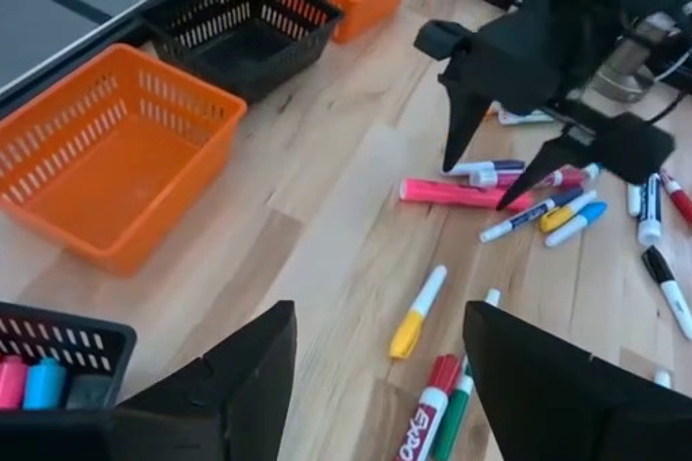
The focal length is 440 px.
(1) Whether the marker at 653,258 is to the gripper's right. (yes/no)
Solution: Yes.
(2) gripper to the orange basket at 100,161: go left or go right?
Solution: Left.
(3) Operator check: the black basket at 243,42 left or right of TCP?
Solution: Left.
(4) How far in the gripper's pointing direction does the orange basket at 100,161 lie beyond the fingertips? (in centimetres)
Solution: 23.6 centimetres.
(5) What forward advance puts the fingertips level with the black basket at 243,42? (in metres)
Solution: 0.392 metres.
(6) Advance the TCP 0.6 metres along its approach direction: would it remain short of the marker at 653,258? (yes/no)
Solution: No.
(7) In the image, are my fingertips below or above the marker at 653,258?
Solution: Below.
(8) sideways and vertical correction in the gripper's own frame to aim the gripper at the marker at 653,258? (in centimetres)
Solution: 26.7 centimetres to the right, 8.8 centimetres down.
